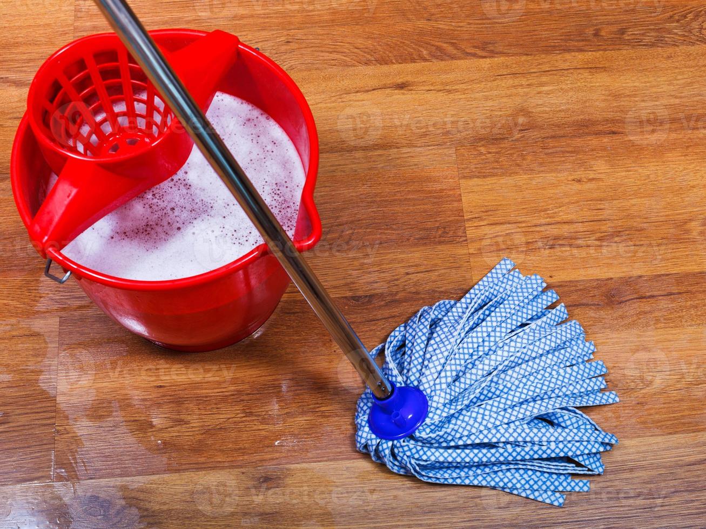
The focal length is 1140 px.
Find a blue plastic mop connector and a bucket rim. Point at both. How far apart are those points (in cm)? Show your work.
Blue plastic mop connector: at (398, 413), depth ≈ 122.8 cm
Bucket rim: at (215, 271), depth ≈ 105.5 cm
Offset across the image ≈ 23.3 cm
Depth offset = 122.8 − 105.5 = 17.3 cm
Distance = √(offset across the image² + depth offset²) = √(23.3² + 17.3²) = 29.0 cm
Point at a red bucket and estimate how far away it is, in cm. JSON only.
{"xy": [222, 286], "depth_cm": 109.5}
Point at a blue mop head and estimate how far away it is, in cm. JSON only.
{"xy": [496, 392], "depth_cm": 125.8}
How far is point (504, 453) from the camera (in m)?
1.234
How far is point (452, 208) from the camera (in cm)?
138.9
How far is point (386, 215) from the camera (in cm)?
138.1
